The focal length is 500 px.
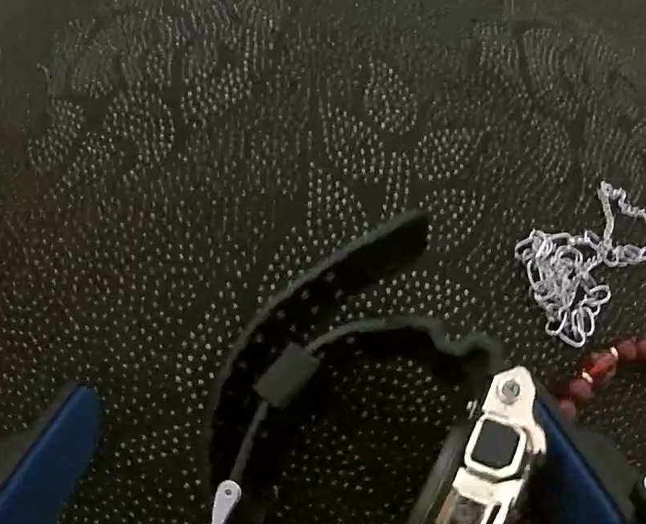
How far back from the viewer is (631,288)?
0.440 ft

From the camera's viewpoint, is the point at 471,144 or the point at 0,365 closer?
the point at 0,365

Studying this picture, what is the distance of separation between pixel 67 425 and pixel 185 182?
0.247ft

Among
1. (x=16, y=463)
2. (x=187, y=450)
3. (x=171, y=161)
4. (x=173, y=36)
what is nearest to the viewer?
(x=16, y=463)

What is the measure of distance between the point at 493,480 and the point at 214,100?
131mm

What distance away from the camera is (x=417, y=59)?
6.38 inches

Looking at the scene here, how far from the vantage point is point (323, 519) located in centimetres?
10.7

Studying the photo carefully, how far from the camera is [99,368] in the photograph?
0.115 meters

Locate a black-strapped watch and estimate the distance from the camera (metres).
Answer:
[466, 493], 0.076 metres

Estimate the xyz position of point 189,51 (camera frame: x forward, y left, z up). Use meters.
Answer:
(0.157, 0.046, 0.073)

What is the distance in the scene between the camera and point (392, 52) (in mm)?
162

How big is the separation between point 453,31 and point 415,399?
135mm

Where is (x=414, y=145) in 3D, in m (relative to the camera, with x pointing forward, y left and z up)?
(0.147, -0.028, 0.035)

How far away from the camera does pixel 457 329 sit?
0.126 meters

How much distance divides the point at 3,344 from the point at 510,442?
126 mm

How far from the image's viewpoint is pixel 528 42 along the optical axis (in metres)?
0.171

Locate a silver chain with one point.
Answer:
(579,275)

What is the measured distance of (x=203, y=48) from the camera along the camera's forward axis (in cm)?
15.7

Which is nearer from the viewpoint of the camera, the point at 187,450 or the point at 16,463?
the point at 16,463
